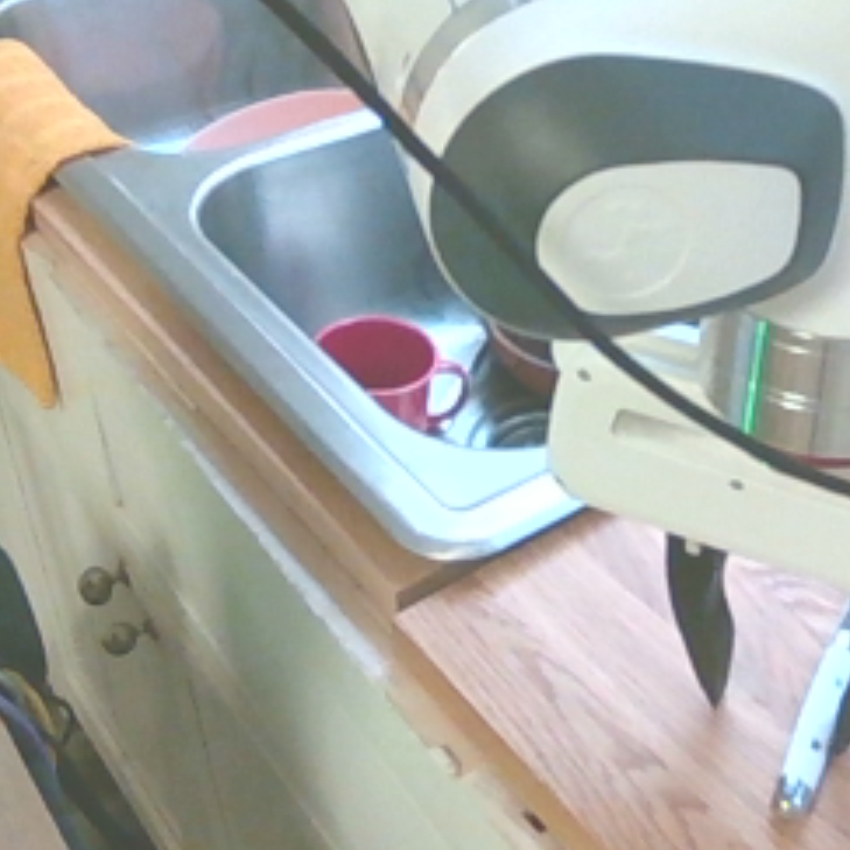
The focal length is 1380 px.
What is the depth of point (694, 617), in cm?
54.3
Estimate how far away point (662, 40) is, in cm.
34.6
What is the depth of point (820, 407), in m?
0.420
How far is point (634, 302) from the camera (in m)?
0.363
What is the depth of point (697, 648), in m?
0.551
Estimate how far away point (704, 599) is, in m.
0.535
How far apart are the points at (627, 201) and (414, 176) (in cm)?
6.5
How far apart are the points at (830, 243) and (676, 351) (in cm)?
11.3
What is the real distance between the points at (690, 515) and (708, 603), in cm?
4.9
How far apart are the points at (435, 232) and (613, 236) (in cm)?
4.8
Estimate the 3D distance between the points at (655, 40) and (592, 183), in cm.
4.0
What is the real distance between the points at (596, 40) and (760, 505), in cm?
20.5
